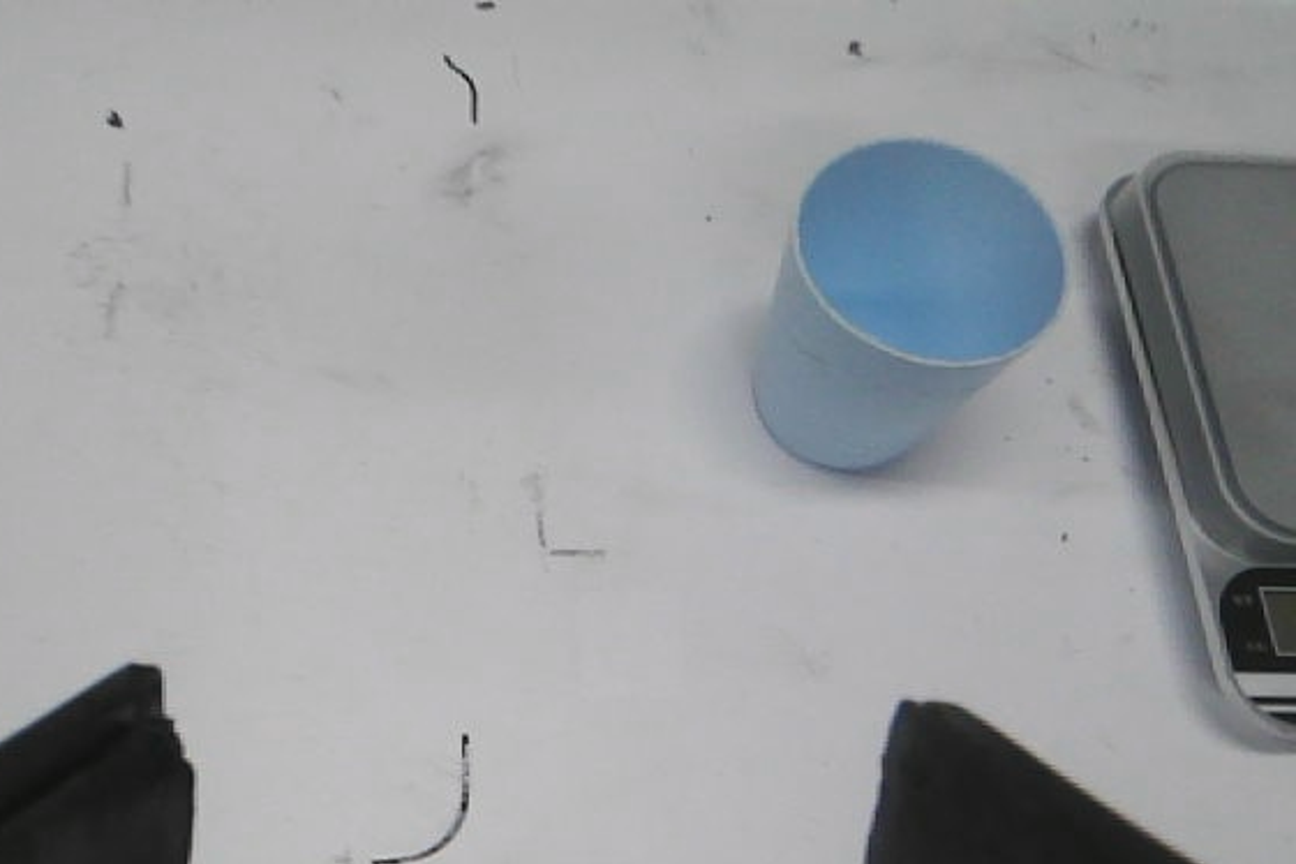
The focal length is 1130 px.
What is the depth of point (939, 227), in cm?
34.7
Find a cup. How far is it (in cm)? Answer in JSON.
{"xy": [922, 264], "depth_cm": 35.8}
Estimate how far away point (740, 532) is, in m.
0.356
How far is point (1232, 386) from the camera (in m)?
0.350
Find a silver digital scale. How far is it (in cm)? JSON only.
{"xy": [1200, 229], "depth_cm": 37.6}
